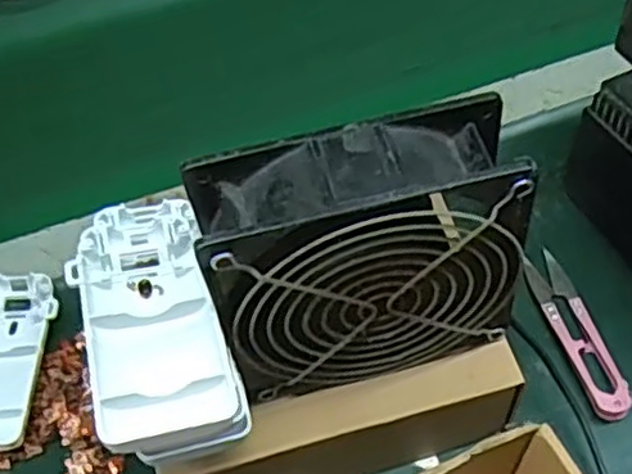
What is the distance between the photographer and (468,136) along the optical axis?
11.56 inches

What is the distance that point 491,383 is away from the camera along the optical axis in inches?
13.86

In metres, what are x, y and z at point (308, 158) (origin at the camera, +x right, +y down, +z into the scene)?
(-0.002, -0.027, 0.282)

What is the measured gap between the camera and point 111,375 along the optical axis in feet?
0.91

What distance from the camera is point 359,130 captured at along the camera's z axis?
285mm

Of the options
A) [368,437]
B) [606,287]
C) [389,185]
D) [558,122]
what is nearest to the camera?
[389,185]

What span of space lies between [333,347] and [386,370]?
34mm

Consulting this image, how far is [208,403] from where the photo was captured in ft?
0.89

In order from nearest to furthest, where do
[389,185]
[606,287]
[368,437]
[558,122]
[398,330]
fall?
[389,185] → [398,330] → [368,437] → [606,287] → [558,122]

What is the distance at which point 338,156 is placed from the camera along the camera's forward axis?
0.915 feet

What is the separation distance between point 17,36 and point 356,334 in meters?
0.42

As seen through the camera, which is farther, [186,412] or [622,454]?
[622,454]

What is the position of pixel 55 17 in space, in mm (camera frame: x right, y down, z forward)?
(-197, -167, 624)

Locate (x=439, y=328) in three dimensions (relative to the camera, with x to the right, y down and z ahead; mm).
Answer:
(52, 38, 336)

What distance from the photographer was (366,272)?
0.963 ft

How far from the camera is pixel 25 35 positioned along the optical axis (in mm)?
614

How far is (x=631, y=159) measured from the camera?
40.9 centimetres

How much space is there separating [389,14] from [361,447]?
410 millimetres

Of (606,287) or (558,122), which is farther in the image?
(558,122)

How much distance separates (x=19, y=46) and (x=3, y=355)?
0.923 feet

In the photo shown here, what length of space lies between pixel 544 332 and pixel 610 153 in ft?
0.34

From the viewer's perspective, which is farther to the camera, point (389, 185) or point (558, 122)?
point (558, 122)
